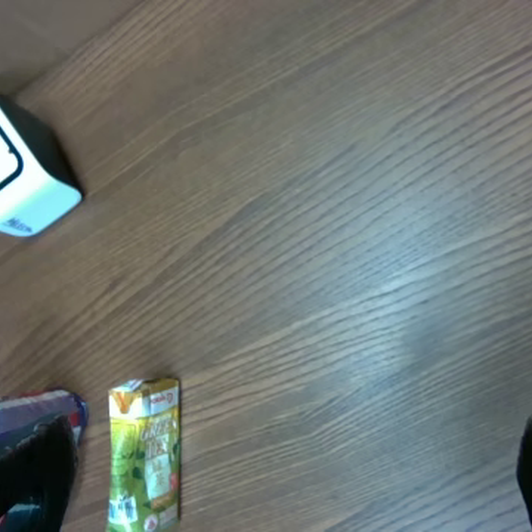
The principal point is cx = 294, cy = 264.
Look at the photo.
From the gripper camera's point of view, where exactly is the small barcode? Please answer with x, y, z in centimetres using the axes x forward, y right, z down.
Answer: 39.0, -14.0, 20.1
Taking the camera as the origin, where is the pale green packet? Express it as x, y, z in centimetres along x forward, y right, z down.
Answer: 40.5, -12.8, 11.5
